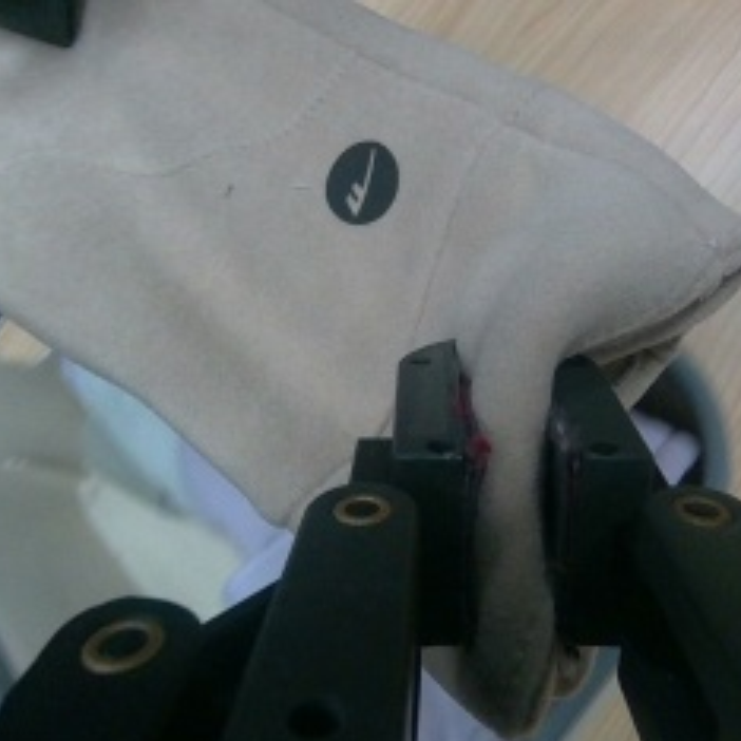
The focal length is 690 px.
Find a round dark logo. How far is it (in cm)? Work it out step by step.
Position in the image: (359, 185)
Endpoints: (327, 183), (397, 183)
Apparent size = 397 - 327 = 70 px
Real size ≈ 1.4 cm
Depth = focal length × real size / apparent size = 690 × 1.4 / 70 = 13.8 cm
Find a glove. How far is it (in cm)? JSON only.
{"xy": [258, 197], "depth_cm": 13.4}
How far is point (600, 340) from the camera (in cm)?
10.3
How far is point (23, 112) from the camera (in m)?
0.137
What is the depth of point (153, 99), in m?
0.138
